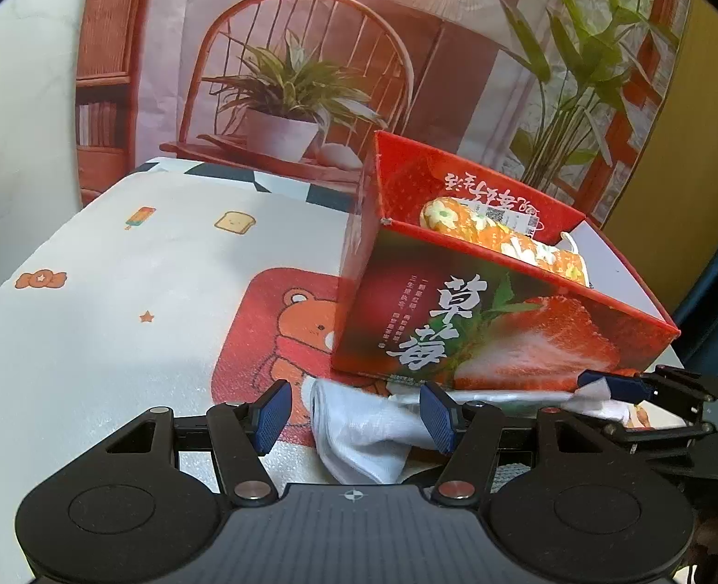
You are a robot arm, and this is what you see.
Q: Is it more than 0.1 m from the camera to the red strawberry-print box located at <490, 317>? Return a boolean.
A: true
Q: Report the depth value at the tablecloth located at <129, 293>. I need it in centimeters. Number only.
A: 24.6
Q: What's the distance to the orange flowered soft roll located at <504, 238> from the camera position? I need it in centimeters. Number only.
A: 29.5
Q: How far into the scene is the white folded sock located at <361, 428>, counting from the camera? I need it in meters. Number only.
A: 0.168
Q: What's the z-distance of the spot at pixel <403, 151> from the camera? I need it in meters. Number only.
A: 0.361
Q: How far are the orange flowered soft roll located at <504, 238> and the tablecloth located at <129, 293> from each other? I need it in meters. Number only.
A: 0.336
